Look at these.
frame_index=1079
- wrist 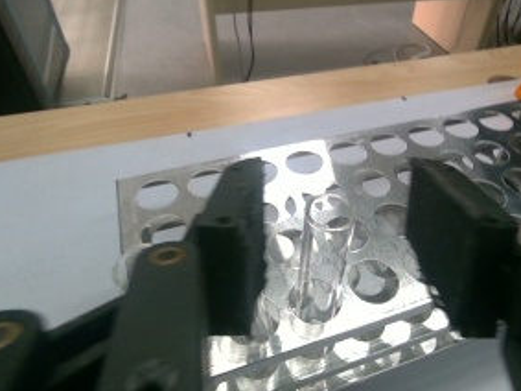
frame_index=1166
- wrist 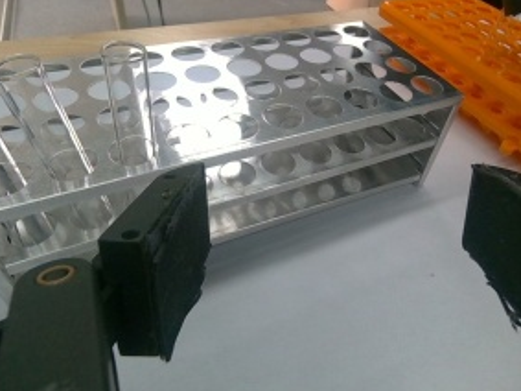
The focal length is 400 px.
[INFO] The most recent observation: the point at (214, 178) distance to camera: 7.9 inches
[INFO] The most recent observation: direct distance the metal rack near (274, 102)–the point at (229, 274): 3.7 inches
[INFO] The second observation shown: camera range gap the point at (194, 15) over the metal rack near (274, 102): 68.8 inches
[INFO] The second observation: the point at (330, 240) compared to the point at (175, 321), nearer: The point at (175, 321)
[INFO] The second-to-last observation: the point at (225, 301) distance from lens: 3.2 inches
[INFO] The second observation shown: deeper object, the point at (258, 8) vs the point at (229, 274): The point at (258, 8)
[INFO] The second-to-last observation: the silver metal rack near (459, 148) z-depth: 7.7 inches
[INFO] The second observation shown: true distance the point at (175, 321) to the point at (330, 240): 6.6 inches
